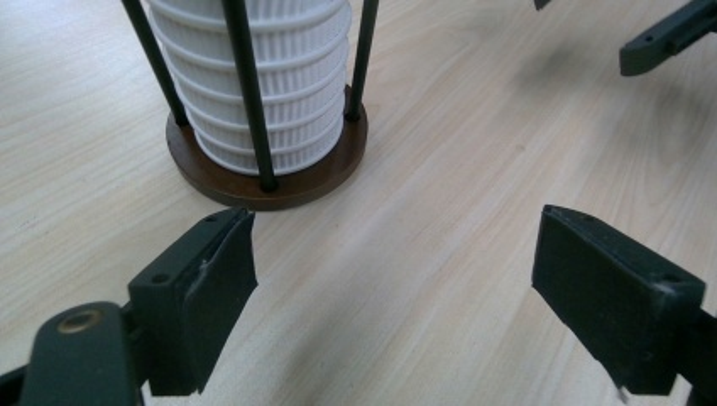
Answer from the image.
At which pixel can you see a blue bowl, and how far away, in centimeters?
can't see any blue bowl

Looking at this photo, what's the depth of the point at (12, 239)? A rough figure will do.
about 16 cm

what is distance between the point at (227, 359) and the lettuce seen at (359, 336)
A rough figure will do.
not found

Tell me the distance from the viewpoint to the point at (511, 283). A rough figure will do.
about 18 cm

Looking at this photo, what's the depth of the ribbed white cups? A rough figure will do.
about 13 cm

